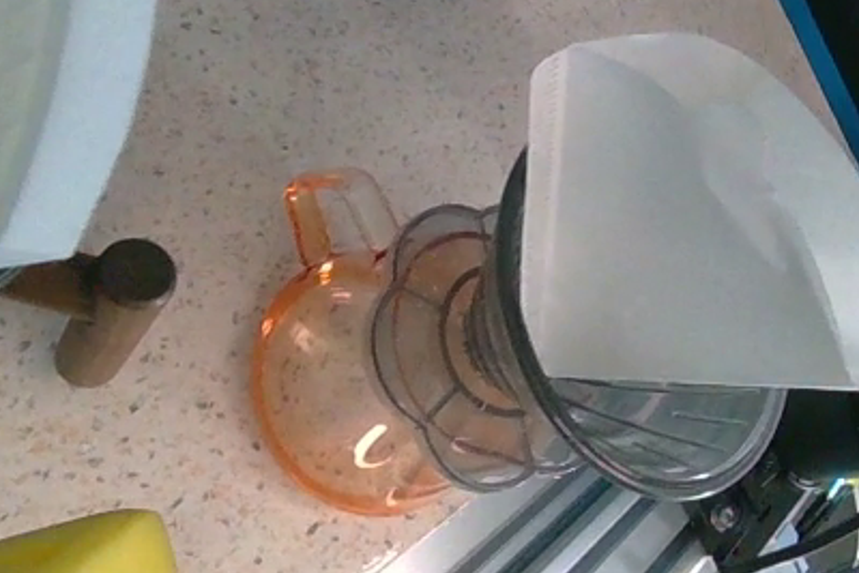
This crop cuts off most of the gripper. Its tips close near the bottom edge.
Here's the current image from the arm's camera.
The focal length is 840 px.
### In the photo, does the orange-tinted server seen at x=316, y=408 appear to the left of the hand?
Yes

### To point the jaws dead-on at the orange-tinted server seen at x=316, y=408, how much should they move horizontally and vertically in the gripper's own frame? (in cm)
8.1 to the left, 12.1 down

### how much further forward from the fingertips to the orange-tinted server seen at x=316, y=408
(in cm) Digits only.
18.4

